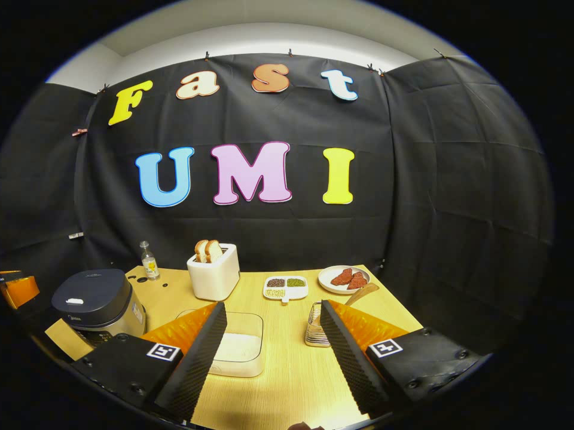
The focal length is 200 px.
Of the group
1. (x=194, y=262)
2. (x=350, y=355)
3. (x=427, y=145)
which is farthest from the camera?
(x=427, y=145)

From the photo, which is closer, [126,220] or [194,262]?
[194,262]

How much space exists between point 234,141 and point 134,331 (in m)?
0.867

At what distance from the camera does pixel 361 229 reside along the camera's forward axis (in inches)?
38.81

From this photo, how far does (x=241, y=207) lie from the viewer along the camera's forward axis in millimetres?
840

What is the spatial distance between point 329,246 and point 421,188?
2.005 feet

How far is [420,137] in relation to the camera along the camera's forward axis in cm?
78.1

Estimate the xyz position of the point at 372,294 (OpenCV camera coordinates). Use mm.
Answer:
(297, 302, 557)

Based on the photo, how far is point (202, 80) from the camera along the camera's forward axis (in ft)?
2.289

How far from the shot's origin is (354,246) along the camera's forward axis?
39.06 inches

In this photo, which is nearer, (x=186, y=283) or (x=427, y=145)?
(x=186, y=283)

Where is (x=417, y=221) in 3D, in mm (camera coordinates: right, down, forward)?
(693, 36, 855)

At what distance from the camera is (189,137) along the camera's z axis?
73.9 centimetres

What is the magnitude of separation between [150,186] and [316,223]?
82.8 centimetres

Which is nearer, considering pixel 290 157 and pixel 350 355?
pixel 350 355

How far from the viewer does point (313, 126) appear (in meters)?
0.859

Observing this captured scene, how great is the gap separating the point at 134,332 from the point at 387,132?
4.779 ft

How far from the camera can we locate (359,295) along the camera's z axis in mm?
347

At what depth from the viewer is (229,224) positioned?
0.840 metres

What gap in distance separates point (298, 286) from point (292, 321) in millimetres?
190

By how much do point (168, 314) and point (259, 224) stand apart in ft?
1.896

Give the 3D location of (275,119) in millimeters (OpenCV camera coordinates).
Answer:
(-44, -515, 814)

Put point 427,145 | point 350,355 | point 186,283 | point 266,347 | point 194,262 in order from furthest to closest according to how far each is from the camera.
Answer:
point 427,145 → point 186,283 → point 194,262 → point 266,347 → point 350,355
